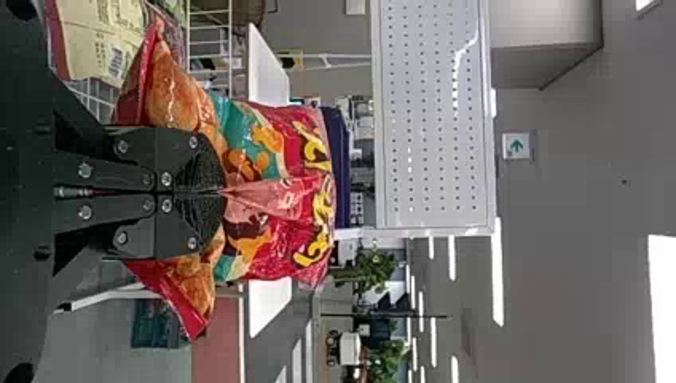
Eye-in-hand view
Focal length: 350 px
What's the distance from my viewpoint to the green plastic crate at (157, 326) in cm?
172.4 centimeters
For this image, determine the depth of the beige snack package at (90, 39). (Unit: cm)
37.1 centimeters
